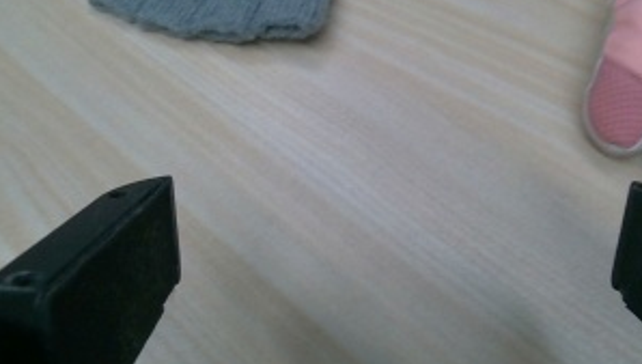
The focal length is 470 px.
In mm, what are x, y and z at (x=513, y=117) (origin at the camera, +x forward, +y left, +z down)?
(145, -62, -21)

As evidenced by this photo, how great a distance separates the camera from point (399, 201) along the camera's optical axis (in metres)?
0.136

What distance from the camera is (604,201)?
13.0 centimetres

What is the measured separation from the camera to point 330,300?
125 mm

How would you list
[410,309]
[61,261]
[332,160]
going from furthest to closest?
[332,160]
[410,309]
[61,261]

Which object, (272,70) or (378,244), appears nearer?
(378,244)

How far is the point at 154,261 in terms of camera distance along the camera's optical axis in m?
0.085

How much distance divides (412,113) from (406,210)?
34mm

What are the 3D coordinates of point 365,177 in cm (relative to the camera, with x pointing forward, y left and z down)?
(14.1, -1.4, -0.1)

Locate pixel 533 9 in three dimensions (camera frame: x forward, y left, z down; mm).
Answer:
(166, -79, -64)

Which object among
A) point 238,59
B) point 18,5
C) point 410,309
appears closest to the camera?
point 410,309

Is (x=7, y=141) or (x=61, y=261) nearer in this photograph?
(x=61, y=261)

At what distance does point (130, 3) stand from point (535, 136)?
15.2 cm

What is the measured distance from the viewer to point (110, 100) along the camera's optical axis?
0.164 meters

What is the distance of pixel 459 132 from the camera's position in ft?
0.475

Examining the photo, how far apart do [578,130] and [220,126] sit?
0.374ft

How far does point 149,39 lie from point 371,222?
0.109 meters

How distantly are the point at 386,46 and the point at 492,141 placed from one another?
2.01 inches

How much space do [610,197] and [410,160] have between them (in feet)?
0.192

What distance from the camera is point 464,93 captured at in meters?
0.151

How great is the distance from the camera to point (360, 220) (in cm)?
13.5

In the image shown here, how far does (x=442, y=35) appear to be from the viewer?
164 mm
